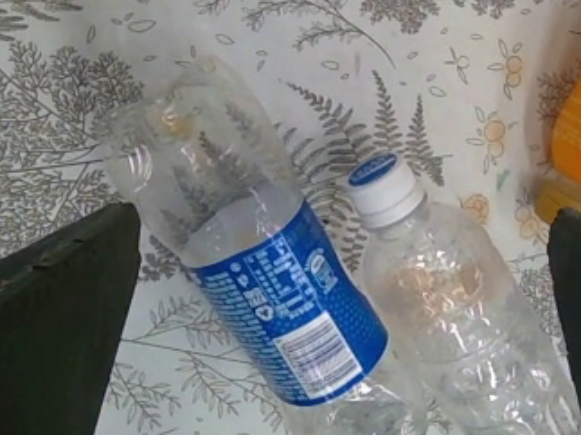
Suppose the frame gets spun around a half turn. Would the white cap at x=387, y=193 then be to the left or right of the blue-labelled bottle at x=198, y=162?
left
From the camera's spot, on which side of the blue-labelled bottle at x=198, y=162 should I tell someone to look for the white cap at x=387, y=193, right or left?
right
